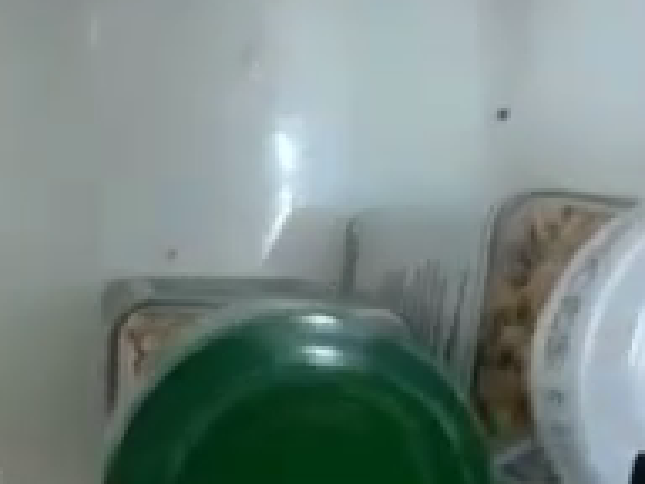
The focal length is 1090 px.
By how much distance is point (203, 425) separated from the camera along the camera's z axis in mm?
114

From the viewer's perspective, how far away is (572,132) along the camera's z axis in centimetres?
24.1

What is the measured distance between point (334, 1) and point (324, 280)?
5.8 centimetres

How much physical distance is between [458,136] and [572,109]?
0.026m

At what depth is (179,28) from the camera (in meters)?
0.224

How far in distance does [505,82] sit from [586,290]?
0.119 metres

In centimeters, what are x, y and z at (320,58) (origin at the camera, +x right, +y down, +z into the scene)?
(-0.1, -3.8, 23.0)

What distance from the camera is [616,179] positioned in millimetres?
242

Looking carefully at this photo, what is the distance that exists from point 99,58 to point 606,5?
0.109m

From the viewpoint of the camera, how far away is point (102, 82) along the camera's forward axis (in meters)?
0.221

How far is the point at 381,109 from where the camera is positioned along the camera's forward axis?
0.763 ft

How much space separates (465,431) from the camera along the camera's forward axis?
122mm

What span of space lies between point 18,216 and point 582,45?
125mm

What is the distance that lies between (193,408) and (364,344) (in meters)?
0.020

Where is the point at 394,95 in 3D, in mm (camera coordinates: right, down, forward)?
(14, -30, 233)

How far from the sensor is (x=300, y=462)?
0.116 m

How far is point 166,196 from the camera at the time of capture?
22.3cm

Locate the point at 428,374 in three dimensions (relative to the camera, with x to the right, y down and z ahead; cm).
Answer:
(1.1, 1.5, 12.1)
